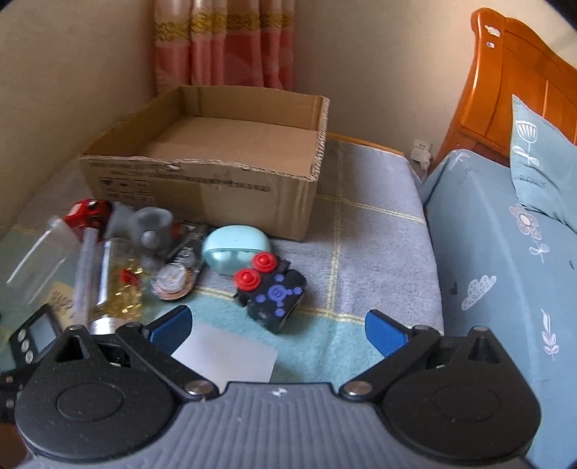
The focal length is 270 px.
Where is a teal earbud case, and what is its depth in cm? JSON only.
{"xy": [234, 247], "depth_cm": 22.8}
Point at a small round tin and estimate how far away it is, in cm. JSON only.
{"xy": [173, 283], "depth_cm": 21.3}
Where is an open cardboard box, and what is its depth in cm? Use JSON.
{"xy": [202, 188], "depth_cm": 22.5}
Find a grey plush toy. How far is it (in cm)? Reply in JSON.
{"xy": [148, 225], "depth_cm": 20.7}
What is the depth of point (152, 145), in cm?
33.3
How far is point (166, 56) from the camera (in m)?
0.438
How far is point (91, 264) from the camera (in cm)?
17.6
